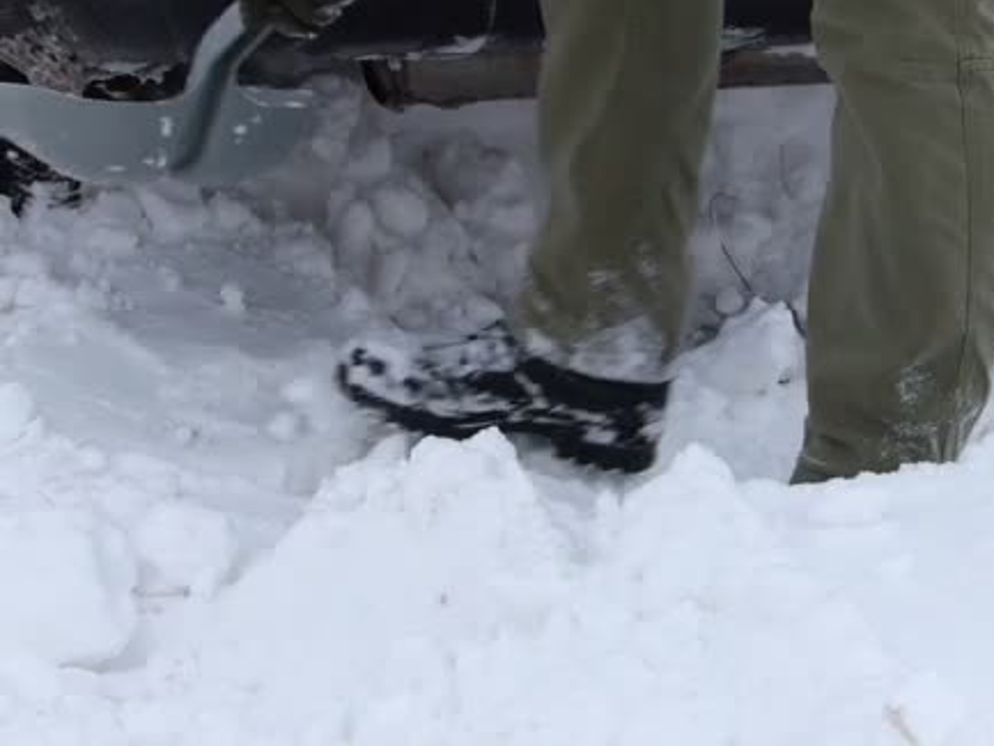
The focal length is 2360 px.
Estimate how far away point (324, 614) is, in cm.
175.7
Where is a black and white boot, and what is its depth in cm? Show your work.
Position in the image: (508, 398)
Edges: (340, 366), (657, 428)
Size in pixels = sqrt((657 - 340)^2 + (428 - 366)^2) = 323 px
Actual size: about 28.8 cm
Depth = focal length * actual size / size in pixels = 2360 * 28.8 / 323 = 210.4 cm
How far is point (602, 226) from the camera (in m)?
2.053
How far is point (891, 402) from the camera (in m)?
1.913
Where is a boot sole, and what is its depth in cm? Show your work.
Position in the image: (506, 425)
Edges: (340, 391), (653, 462)
Size in pixels = sqrt((653 - 340)^2 + (462 - 391)^2) = 321 px
Actual size: about 28.3 cm
Depth = focal length * actual size / size in pixels = 2360 * 28.3 / 321 = 208.1 cm
